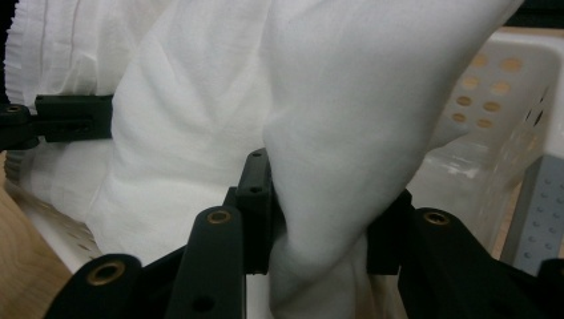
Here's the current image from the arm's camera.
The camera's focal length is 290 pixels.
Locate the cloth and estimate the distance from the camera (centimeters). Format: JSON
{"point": [326, 219], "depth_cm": 7}

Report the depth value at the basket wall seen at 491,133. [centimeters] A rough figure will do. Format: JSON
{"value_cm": 18}

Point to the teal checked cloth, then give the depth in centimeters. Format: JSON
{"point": null, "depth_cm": null}

